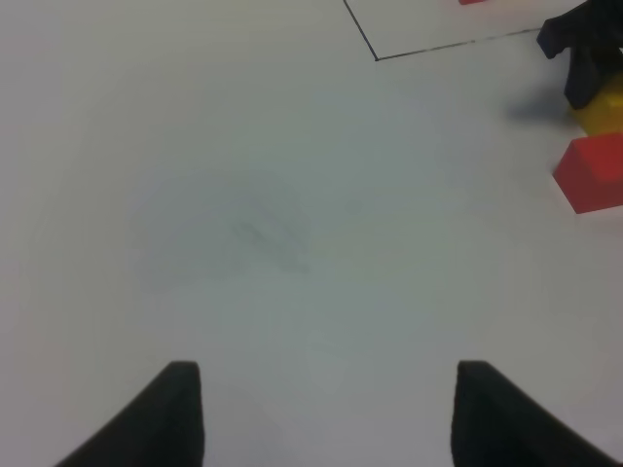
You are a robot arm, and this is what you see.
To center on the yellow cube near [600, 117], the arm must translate right.
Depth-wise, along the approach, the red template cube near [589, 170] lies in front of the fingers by 29.8 centimeters.
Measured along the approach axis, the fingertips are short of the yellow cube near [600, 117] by 35.9 centimeters.
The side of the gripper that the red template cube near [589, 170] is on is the right.
